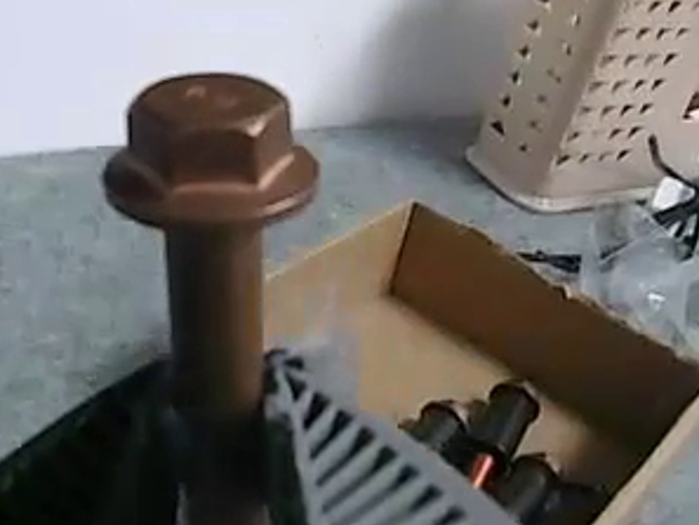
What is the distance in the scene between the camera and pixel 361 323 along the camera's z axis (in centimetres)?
47.1

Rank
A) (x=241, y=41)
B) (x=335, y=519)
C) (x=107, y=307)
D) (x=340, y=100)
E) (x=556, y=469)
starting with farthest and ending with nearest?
1. (x=340, y=100)
2. (x=241, y=41)
3. (x=107, y=307)
4. (x=556, y=469)
5. (x=335, y=519)

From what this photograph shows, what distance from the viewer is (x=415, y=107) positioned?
68.2 centimetres

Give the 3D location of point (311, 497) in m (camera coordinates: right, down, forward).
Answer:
(-0.004, 0.022, 0.101)

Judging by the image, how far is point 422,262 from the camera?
0.483 m

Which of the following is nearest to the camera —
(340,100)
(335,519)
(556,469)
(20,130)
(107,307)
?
(335,519)

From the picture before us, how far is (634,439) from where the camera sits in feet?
1.469

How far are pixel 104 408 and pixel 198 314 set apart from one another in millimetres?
16

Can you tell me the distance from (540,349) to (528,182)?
17.4 centimetres

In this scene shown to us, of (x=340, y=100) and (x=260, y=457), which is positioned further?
(x=340, y=100)

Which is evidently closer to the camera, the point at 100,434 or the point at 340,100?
the point at 100,434

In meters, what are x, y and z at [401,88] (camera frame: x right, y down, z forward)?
(0.032, -0.109, 0.665)

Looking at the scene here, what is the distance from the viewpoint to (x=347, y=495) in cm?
10.2

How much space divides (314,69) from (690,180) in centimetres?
24.3

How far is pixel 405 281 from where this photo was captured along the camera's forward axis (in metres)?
0.491

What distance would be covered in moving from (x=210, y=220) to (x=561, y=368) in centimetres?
37.3

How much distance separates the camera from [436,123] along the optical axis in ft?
2.282

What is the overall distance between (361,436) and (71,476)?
0.097 feet

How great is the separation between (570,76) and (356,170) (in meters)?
0.127

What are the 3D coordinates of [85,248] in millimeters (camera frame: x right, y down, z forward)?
(-119, -6, 471)

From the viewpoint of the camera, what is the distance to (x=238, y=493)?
119mm

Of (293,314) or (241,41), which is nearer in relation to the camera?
(293,314)

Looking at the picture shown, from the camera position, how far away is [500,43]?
697 mm
